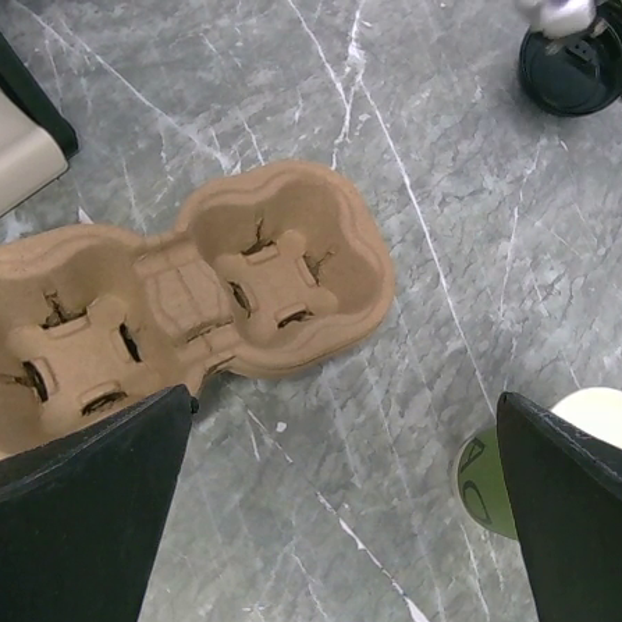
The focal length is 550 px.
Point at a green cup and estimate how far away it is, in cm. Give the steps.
Position in the image: (480, 486)
Opposite edges: (471, 439), (489, 529)
Apparent size = sqrt((489 - 471)^2 + (529 - 439)^2) = 92 px
Physical size: about 5.3 cm
Distance = focal length * physical size / apparent size = 550 * 5.3 / 92 = 31.7 cm
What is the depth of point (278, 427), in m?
0.33
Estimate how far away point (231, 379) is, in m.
0.32
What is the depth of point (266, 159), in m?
0.36
